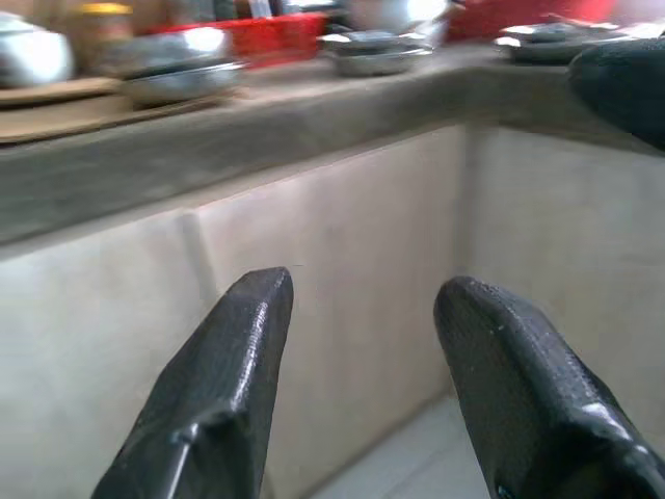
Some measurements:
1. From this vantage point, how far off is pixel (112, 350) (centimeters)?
about 47.7 centimeters
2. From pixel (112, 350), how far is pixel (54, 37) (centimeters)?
about 60.4 centimeters
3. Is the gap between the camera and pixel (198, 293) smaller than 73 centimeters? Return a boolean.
true
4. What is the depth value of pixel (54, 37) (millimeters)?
about 738 millimeters
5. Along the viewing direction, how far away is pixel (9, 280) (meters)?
about 0.395 meters
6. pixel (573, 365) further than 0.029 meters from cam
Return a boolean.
true
